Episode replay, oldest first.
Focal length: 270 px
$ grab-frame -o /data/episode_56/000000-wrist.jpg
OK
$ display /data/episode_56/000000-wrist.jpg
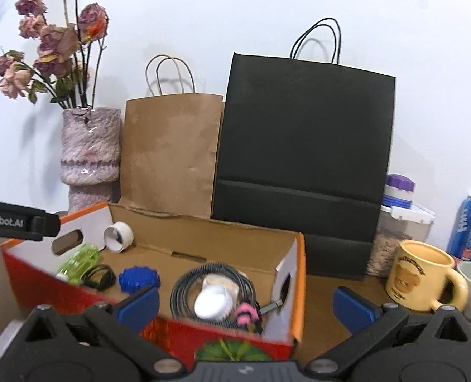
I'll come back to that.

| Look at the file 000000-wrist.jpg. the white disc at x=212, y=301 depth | 10 inches |
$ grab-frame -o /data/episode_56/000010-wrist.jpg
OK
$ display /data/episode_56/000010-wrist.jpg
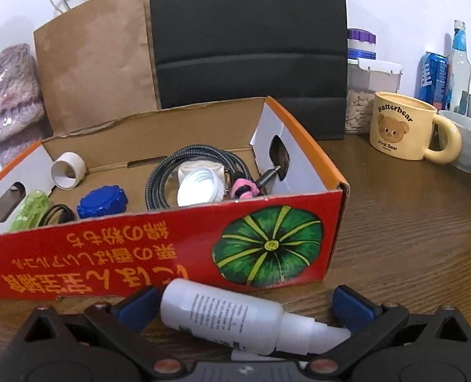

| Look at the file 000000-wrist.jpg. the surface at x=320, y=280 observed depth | 15 inches |
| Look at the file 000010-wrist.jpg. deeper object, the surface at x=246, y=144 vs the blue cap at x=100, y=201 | the surface at x=246, y=144 |
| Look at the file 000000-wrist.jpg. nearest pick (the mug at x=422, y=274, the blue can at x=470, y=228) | the mug |
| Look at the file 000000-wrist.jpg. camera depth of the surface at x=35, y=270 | 8 inches |
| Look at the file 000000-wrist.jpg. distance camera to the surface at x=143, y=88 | 20 inches |
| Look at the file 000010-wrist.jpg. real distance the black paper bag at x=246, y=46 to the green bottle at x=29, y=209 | 12 inches |
